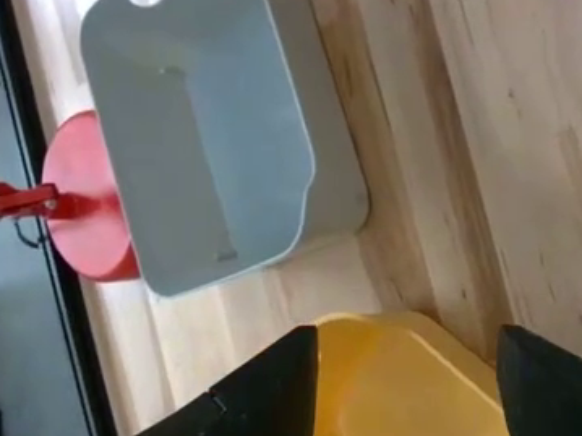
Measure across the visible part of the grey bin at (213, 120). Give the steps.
Real size ≈ 15.4 cm
Edge pixels: (106, 145), (331, 78)
Size in pixels = √((331 - 106)² + (145 - 78)²) = 235 px
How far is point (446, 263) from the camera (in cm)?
31.7
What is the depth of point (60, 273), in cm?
50.5
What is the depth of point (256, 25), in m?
0.366
